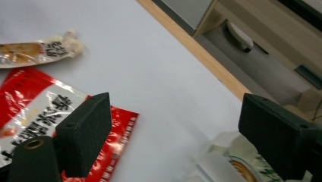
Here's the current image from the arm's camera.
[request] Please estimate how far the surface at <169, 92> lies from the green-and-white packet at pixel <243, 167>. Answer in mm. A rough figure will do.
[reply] It's about 190 millimetres.
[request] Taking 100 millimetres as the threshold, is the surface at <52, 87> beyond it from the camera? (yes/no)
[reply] Yes.
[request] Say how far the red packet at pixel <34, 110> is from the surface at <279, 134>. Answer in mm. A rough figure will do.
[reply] The distance is about 297 millimetres.
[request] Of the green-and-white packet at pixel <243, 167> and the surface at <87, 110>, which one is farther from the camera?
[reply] The green-and-white packet at pixel <243, 167> sits farther back.
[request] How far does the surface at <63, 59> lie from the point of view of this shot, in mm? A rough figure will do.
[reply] I'd estimate 321 millimetres.
